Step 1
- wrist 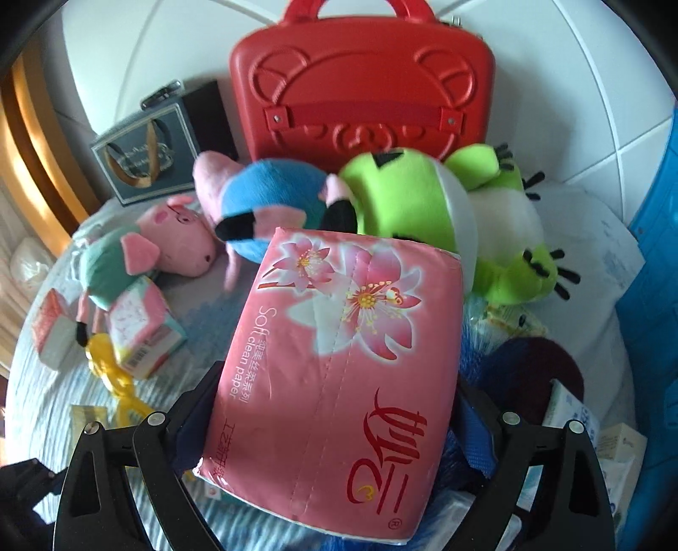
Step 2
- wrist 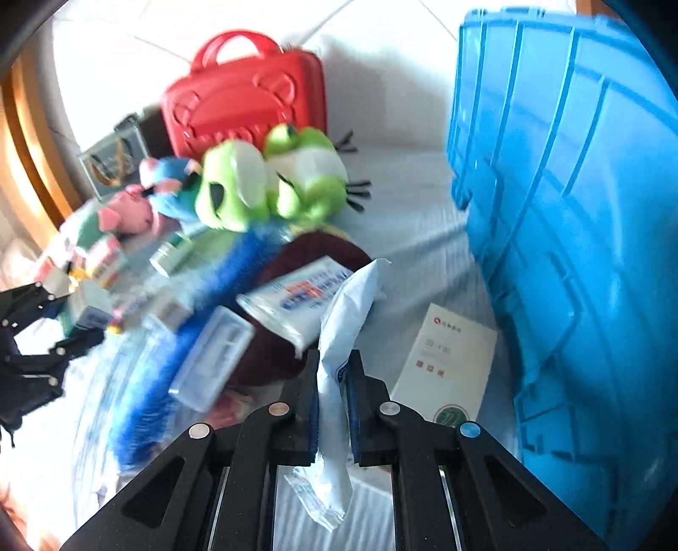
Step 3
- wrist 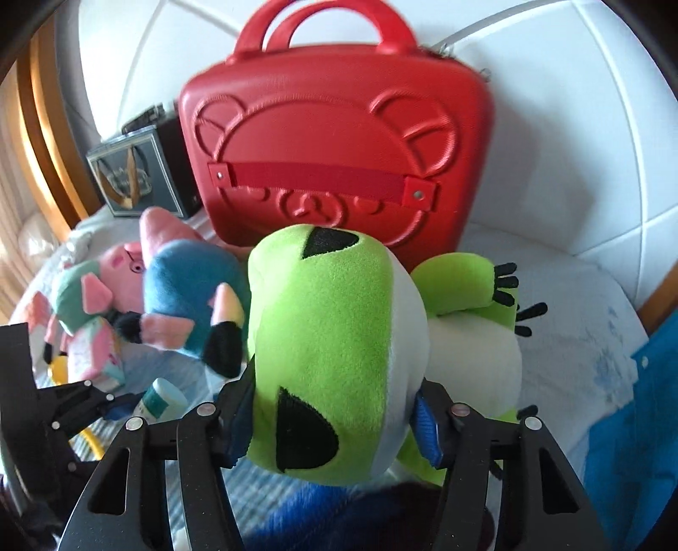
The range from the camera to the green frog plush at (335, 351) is 86 mm.
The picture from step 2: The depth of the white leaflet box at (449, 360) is 199 mm.
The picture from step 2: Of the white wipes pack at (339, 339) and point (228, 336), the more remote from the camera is point (228, 336).
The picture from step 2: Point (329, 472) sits 80 mm from the camera.
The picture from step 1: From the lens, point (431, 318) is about 91 mm away.
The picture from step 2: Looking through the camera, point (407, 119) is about 489 mm away.
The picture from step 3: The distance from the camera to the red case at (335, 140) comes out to 173 mm.
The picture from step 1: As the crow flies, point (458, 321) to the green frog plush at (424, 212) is 88 mm.
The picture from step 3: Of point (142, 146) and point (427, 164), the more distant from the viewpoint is point (142, 146).
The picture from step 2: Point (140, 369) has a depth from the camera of 233 mm.
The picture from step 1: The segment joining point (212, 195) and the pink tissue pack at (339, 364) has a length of 244 mm.
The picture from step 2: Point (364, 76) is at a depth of 414 mm.
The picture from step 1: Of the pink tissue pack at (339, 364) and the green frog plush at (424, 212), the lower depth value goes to the pink tissue pack.
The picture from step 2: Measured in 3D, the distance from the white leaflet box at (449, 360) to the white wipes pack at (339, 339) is 138 mm.
